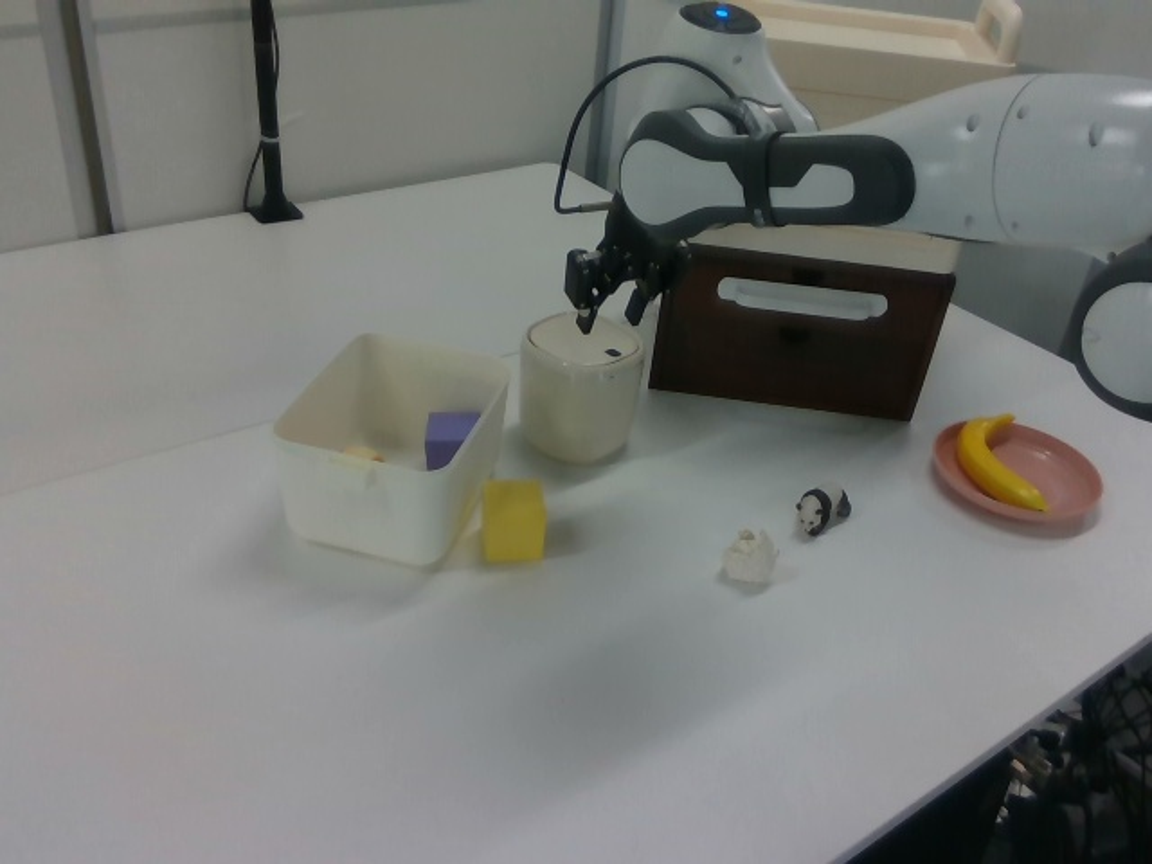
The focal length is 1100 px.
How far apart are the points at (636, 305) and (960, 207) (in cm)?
47.8
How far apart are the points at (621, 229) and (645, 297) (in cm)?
12.4
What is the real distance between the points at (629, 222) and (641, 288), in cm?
12.9
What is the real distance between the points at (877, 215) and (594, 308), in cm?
41.7
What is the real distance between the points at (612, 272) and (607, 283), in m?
0.013
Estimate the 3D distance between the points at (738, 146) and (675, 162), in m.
0.055
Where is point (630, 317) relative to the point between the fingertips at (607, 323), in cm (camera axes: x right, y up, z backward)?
2.5, 0.7, -1.0
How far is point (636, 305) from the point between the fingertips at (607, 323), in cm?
3.6
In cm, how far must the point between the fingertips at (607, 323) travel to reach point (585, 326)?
3.6
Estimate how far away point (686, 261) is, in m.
1.122
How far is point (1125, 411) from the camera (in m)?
0.619
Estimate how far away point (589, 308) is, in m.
1.120
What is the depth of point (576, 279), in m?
1.071
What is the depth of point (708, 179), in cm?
81.6
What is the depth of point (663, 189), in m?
0.841
